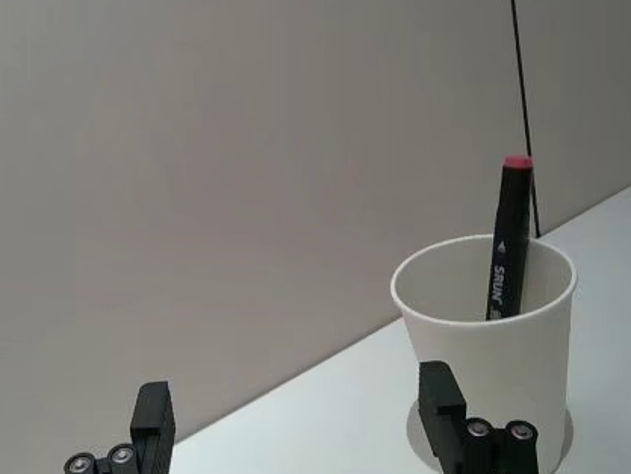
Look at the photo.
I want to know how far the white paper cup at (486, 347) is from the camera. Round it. Approximately 28 cm
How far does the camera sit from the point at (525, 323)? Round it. Approximately 28 cm
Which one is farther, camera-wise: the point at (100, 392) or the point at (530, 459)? The point at (100, 392)
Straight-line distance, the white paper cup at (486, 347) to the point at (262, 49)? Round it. Approximately 22 cm
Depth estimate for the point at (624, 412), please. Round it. Approximately 36 cm
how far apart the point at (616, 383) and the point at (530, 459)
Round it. Approximately 27 cm
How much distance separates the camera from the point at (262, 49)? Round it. Approximately 37 cm
